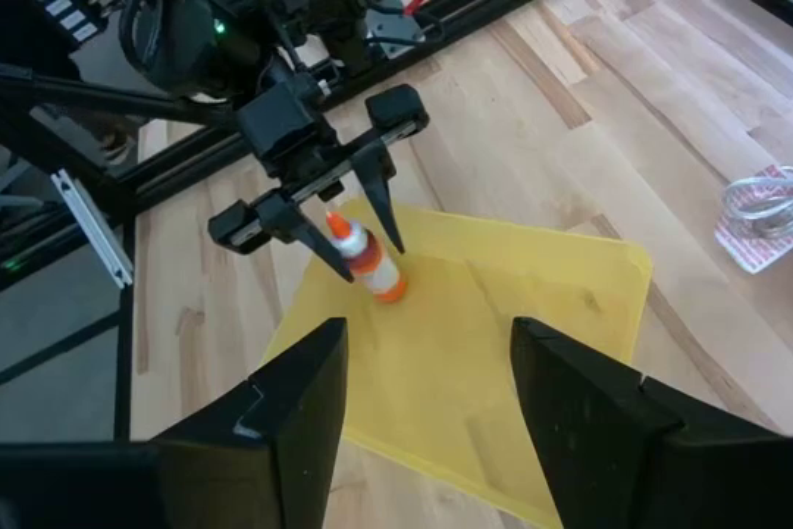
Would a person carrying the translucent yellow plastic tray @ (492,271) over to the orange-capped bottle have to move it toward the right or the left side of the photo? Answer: Left.
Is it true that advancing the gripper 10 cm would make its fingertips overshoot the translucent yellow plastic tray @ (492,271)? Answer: No.
